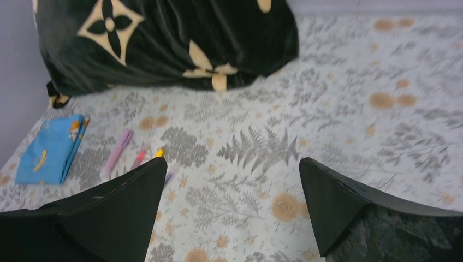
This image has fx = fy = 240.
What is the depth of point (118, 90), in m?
0.643
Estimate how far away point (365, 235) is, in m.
0.076
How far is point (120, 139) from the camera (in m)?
0.533
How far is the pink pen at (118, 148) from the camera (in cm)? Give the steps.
Actual size ≈ 11.7 cm
Opposite edges: (101, 176), (130, 130)
Size in the image = √((130 − 101)² + (176 − 130)²) = 54 px
Distance from the camera = focal length × actual size / size in the image = 240 × 11.7 / 54 = 52.0 cm
